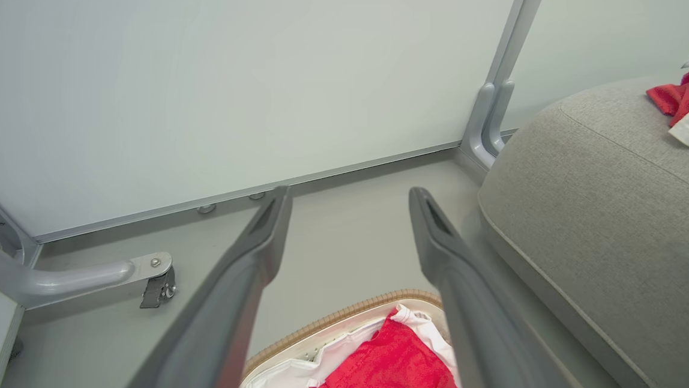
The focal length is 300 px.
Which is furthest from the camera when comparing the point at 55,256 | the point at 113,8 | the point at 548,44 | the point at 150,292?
the point at 548,44

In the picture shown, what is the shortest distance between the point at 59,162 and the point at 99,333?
278mm

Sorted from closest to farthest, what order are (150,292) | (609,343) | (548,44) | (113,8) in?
(113,8) → (609,343) → (150,292) → (548,44)

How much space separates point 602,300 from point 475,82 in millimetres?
481

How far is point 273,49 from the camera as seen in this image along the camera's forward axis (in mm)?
437

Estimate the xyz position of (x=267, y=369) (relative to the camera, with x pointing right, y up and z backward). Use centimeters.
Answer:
(-8.5, -19.6, -33.2)

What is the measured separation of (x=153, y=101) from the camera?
419 millimetres

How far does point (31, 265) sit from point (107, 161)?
0.761ft

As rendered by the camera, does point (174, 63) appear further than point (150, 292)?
No

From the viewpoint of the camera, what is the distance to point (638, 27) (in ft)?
2.434

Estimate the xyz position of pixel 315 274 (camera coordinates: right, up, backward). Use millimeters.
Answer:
(-54, -150, -557)

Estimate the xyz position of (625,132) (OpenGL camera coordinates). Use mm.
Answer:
(349, 76, -348)

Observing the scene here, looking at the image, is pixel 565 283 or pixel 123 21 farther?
pixel 565 283

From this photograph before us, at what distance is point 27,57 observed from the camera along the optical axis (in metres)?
0.324

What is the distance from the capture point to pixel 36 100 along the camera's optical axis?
358 millimetres

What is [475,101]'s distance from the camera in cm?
69.3

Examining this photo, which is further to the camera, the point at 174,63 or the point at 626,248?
the point at 174,63

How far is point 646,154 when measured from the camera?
326 millimetres

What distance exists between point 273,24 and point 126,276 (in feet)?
1.469

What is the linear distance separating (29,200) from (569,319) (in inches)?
34.04

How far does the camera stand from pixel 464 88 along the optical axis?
2.135 feet

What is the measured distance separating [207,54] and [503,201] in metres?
0.511

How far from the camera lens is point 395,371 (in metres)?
0.368
